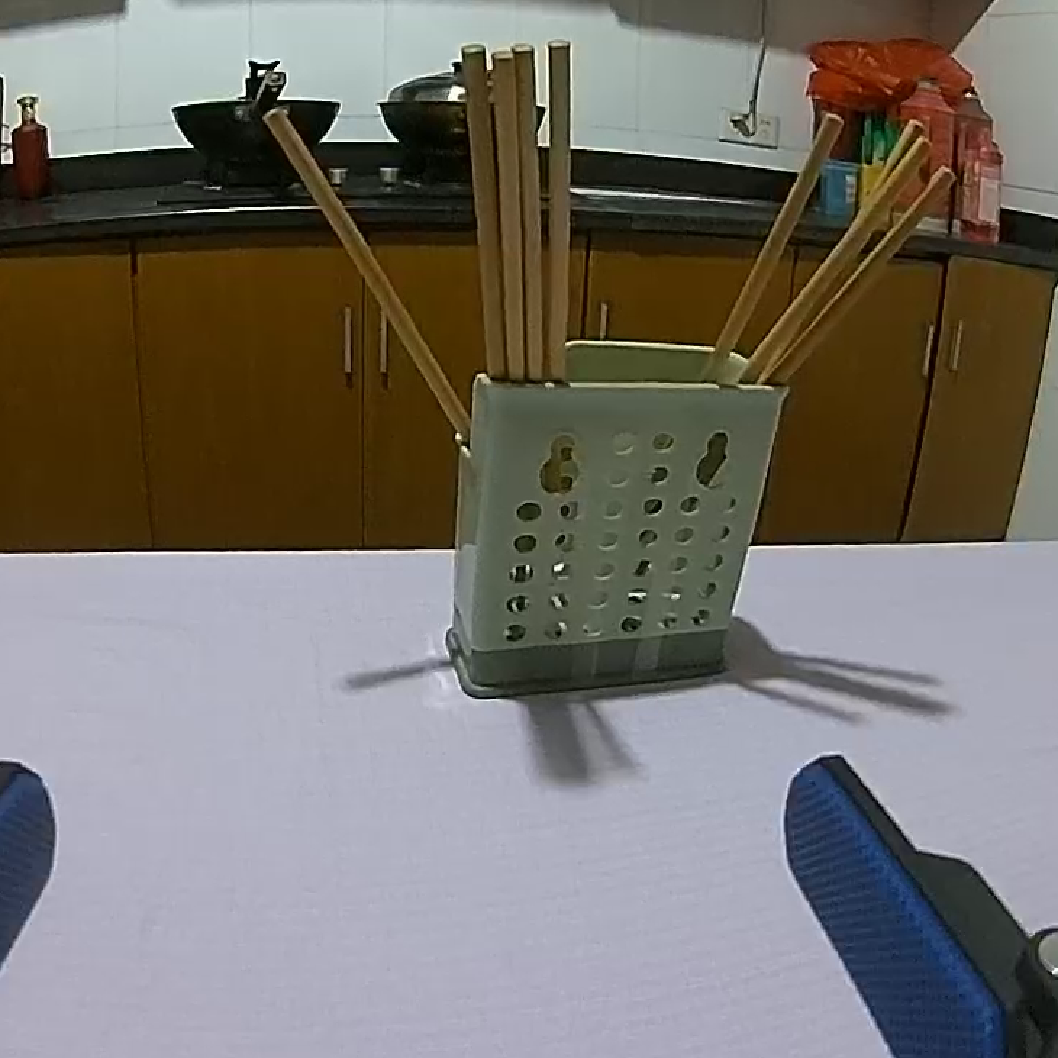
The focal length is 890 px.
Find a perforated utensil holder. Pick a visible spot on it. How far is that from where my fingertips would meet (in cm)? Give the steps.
Where the fingertips would meet: pixel (422, 758), depth ≈ 13.1 cm
Perforated utensil holder: pixel (607, 492), depth ≈ 36.1 cm
Ahead = object depth - fingertip depth = 36.1 - 13.1 = 23.0 cm
Right of the fingertips ≈ 7.6 cm
Down from the fingertips ≈ -4.9 cm
Straight-line distance = √(ahead² + right² + down²) = √(23.0² + 7.6² + (-4.9)²) = 24.7 cm
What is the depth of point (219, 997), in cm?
23.9
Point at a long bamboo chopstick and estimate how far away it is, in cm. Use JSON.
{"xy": [478, 119], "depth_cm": 25.8}
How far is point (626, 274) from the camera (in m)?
1.506
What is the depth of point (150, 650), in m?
0.419
